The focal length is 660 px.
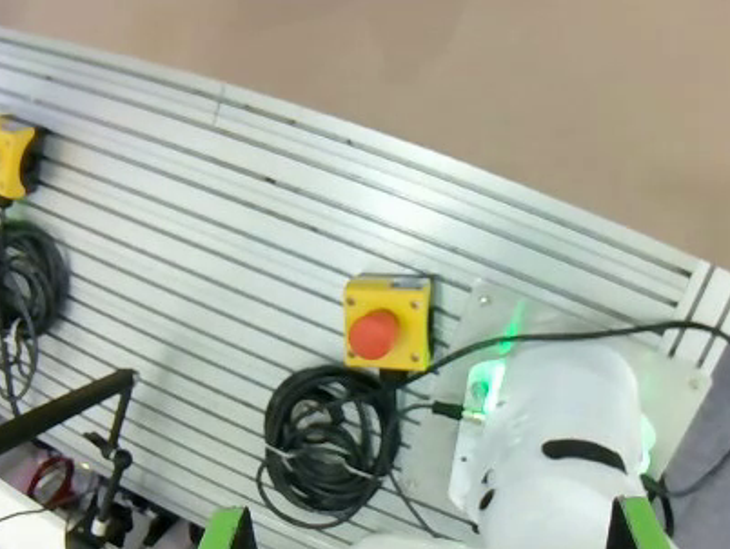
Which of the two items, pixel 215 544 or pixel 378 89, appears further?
pixel 378 89

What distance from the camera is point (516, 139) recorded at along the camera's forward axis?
43.1 centimetres

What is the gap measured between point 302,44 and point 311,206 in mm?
198

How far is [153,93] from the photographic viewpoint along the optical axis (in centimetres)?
64.1

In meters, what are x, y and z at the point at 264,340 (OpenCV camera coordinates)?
(-0.104, 0.067, 0.673)

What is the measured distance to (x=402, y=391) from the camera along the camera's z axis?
634 millimetres

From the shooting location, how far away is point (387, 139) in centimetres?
59.3

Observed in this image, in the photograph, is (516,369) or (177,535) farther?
(177,535)

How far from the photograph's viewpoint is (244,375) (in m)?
0.689

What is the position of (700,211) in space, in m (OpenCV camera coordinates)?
(0.225, -0.046, 0.406)

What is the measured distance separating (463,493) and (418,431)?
7.7cm

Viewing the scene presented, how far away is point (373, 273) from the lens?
2.034ft

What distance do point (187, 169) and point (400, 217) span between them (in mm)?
223

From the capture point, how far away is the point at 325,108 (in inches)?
18.16

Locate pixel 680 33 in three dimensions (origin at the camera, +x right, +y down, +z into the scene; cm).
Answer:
(20.2, -16.3, 38.0)

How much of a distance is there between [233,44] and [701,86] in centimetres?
33.1

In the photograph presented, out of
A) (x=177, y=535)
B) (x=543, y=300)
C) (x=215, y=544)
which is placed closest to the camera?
(x=215, y=544)

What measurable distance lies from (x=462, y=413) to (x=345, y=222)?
20.6 centimetres

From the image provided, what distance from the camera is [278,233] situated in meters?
0.640

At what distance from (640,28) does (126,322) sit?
59.6 cm

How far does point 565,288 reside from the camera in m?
0.576

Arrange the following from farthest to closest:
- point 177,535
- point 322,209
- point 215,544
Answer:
point 177,535
point 322,209
point 215,544

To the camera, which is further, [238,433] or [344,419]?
[238,433]
